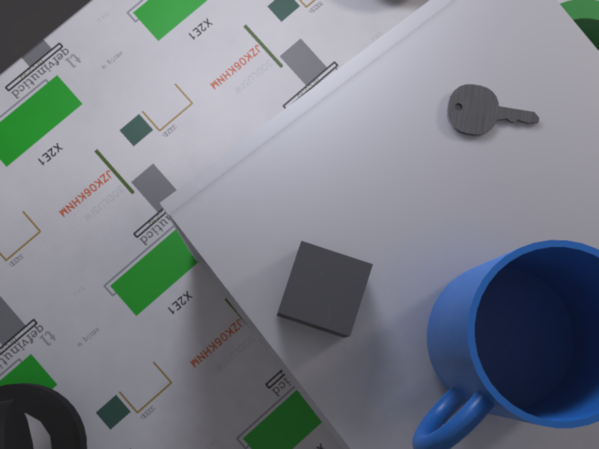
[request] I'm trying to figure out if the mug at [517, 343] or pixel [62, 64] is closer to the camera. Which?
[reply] mug at [517, 343]
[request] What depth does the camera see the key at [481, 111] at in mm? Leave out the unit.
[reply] 541
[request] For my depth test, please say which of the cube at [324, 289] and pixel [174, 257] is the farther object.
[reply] pixel [174, 257]
